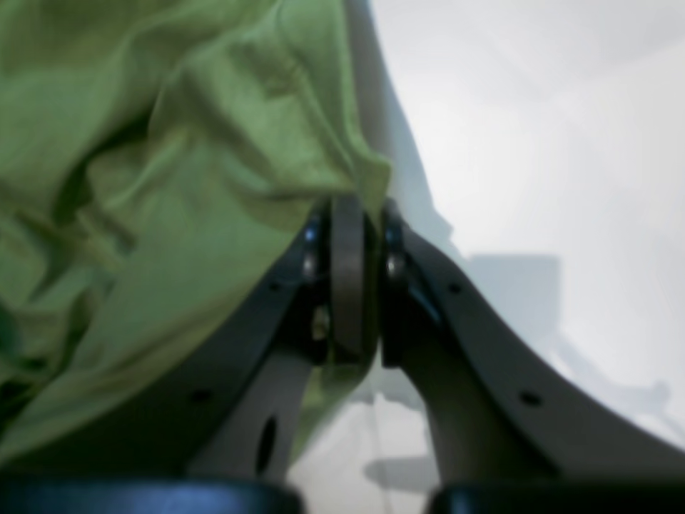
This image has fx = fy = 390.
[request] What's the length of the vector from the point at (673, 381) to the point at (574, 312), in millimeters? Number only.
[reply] 57
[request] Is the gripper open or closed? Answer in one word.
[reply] Closed
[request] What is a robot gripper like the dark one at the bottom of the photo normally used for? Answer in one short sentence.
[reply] It is used for grasping and moving objects.
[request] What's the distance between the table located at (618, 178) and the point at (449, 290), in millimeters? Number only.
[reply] 151
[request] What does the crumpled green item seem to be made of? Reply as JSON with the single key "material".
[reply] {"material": "fabric"}
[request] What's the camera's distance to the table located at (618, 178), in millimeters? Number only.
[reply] 177
